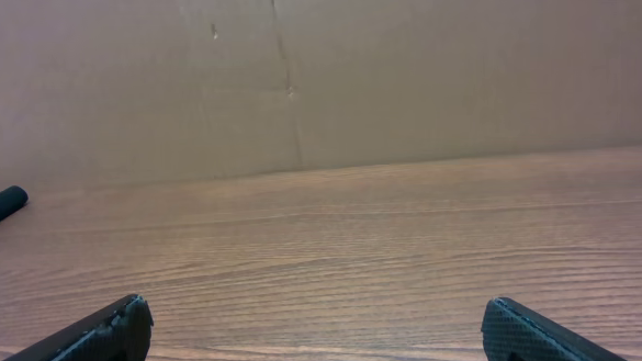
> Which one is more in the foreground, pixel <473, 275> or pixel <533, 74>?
pixel <473, 275>
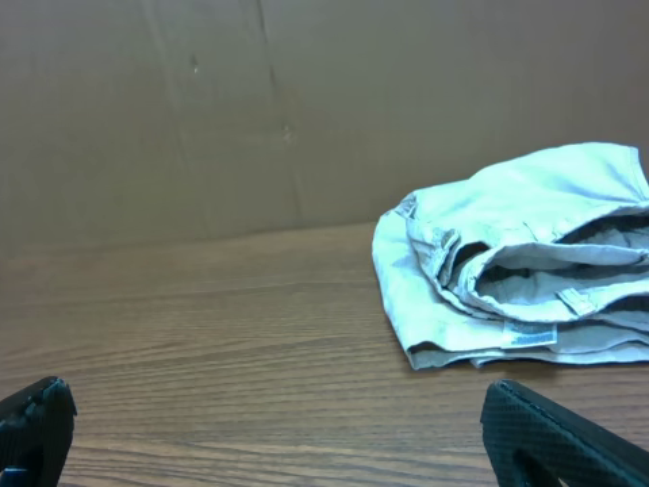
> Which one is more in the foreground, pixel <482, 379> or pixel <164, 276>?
pixel <482, 379>
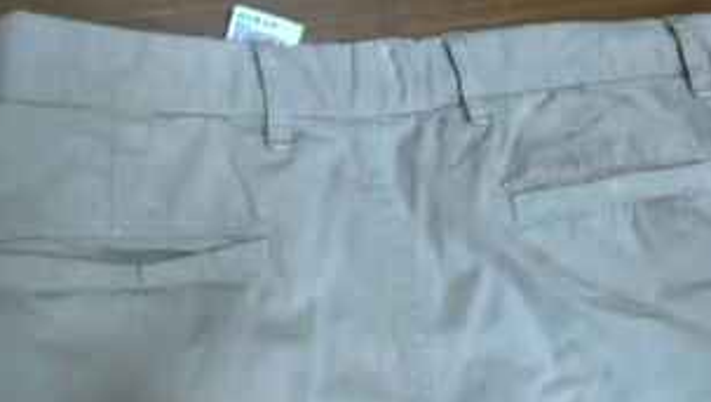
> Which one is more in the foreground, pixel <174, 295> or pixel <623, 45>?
pixel <174, 295>
